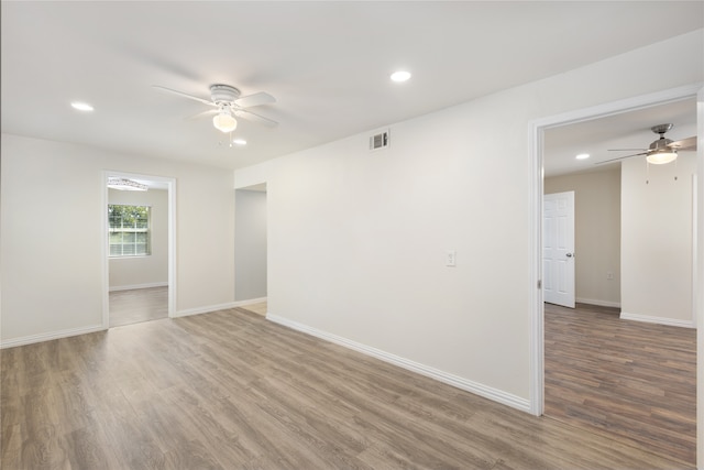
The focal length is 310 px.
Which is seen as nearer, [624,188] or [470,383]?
[470,383]

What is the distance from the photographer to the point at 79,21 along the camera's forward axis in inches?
68.3

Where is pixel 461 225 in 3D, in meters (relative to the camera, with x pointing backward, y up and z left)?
(-2.82, 0.09, -0.99)

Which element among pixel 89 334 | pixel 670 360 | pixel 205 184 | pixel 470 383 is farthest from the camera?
pixel 205 184

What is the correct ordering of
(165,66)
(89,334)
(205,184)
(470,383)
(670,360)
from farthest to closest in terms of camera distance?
(205,184), (89,334), (670,360), (470,383), (165,66)

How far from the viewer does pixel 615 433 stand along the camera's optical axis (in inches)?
84.5

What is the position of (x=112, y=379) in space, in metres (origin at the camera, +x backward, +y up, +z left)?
(-2.98, -1.37, 2.28)

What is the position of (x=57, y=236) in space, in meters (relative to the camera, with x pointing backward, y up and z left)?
(-4.14, -0.01, 3.89)

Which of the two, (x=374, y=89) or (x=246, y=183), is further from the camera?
(x=246, y=183)

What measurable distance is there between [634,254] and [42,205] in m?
8.54

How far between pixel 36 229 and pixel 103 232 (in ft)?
2.22

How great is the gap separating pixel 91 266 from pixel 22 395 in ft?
6.97

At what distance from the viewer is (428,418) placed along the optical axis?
2.32 meters

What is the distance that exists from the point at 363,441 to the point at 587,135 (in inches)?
164

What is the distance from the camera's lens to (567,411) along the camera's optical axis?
2.41m

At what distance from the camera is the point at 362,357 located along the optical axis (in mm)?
3541

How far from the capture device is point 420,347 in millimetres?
3111

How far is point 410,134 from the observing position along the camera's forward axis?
3.20 m

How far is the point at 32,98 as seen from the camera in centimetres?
271

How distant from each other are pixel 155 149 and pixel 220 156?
86 centimetres

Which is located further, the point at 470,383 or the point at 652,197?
the point at 652,197

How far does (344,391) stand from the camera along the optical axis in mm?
2750

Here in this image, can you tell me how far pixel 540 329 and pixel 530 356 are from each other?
218 mm
